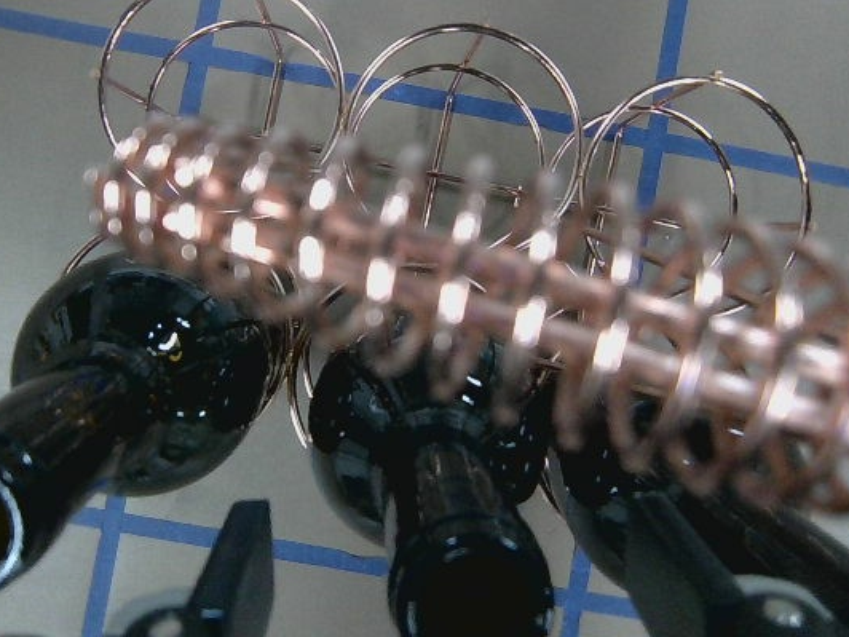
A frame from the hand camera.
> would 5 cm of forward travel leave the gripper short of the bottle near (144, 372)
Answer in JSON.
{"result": false}
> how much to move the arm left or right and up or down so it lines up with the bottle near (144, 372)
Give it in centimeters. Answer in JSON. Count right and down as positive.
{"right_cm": -7.4, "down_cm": -2.7}
